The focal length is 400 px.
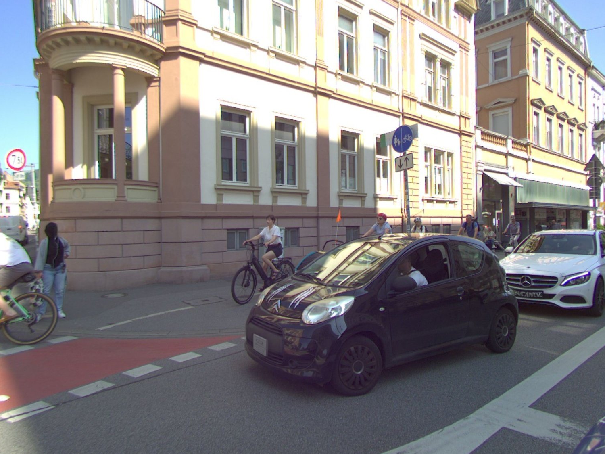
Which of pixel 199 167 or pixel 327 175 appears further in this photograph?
pixel 327 175

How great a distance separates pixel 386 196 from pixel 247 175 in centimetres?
653

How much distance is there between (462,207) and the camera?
66.2 ft

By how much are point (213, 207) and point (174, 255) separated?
5.39 feet

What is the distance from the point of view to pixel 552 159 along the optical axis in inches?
1128

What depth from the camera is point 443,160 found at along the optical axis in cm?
1935

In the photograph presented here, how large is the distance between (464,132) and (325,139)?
10117mm

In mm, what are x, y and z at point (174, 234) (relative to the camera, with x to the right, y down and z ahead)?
(-3302, 182, 10184)

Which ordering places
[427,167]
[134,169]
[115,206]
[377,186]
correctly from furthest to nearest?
[427,167] → [377,186] → [134,169] → [115,206]

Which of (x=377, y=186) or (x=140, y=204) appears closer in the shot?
(x=140, y=204)

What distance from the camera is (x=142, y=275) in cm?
970

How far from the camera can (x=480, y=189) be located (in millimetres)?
21254

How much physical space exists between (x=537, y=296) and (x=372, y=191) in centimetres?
894

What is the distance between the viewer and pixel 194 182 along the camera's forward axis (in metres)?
10.4

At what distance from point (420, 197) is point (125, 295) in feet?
42.3

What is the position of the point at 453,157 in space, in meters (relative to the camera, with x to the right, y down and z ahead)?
(7.38, -3.27, 19.87)

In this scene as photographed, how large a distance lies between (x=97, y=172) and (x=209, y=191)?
314 cm

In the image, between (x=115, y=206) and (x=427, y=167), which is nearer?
(x=115, y=206)

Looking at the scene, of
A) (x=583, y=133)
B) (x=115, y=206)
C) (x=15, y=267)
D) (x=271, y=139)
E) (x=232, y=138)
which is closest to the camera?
(x=15, y=267)

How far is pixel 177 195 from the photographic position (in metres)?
10.2

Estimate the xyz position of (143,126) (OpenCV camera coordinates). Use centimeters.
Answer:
(-419, -254, 1041)

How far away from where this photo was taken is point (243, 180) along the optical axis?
11.7 m

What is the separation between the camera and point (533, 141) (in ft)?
85.5
